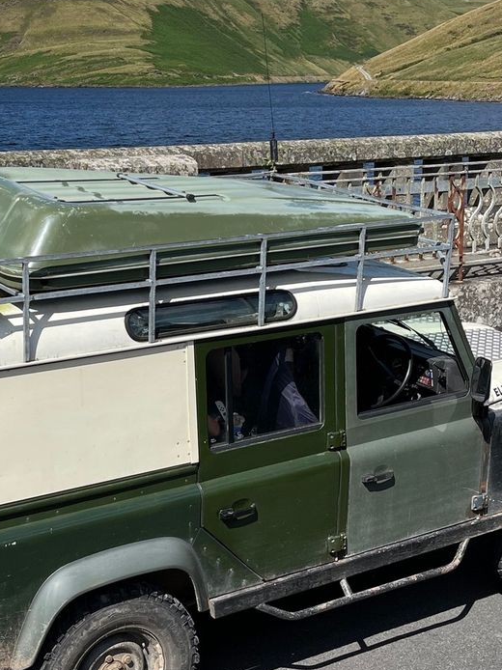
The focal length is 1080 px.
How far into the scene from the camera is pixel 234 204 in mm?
5210

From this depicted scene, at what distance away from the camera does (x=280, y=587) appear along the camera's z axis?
5166 mm

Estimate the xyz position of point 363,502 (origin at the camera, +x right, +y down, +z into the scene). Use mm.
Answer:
(551, 821, 5379)

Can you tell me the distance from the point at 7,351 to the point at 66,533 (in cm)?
81

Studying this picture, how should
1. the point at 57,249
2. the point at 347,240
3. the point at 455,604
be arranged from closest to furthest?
the point at 57,249 → the point at 347,240 → the point at 455,604

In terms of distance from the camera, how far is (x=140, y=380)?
15.1 ft

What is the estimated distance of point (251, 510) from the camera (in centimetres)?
500

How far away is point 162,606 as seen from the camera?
480cm

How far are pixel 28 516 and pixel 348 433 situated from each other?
5.37ft

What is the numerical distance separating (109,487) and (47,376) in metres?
0.57

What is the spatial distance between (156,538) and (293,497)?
0.74 m

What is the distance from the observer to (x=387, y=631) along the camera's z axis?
6126 mm

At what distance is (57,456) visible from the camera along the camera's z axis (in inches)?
175

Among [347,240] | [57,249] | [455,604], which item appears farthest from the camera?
[455,604]

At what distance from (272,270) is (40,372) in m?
1.16

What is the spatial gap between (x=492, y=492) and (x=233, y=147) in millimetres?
3979

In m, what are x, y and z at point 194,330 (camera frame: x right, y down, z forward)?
(-0.25, -0.02, 4.74)

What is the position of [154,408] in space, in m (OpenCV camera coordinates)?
(-0.42, 0.32, 4.67)

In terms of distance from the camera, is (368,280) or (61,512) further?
(368,280)

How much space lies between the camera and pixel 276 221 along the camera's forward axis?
199 inches

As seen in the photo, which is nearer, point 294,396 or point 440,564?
point 294,396

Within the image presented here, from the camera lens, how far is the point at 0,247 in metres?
4.59

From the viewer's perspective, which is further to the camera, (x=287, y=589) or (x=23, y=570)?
(x=287, y=589)
